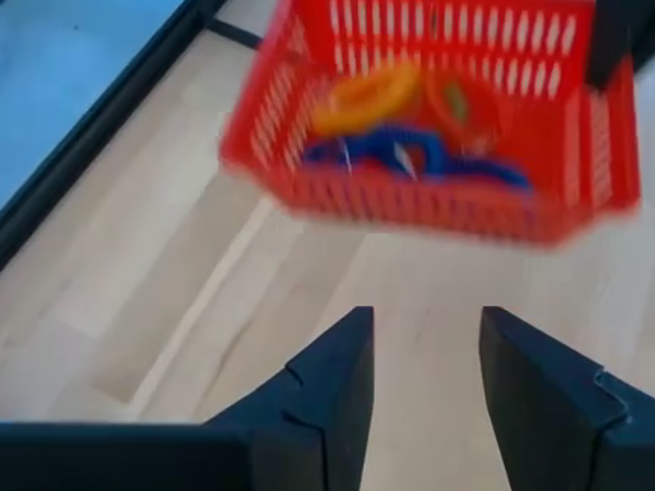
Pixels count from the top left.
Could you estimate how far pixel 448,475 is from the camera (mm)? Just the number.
342
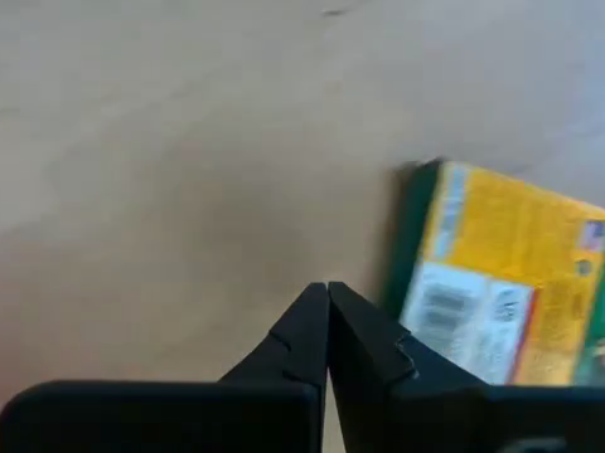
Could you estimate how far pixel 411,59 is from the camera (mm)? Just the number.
123
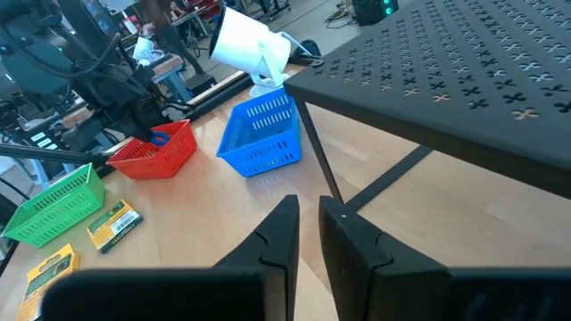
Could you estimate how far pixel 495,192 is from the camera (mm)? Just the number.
249
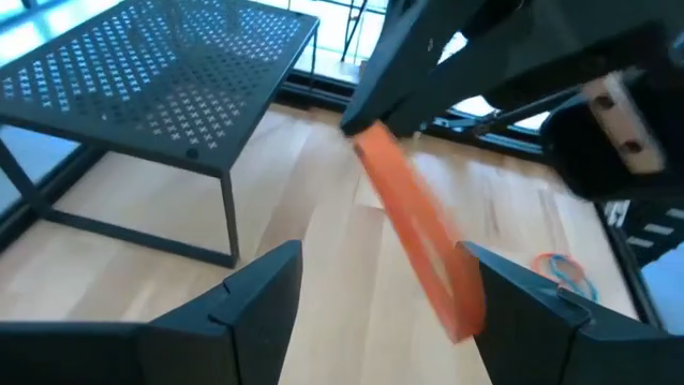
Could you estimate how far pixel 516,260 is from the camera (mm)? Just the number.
449
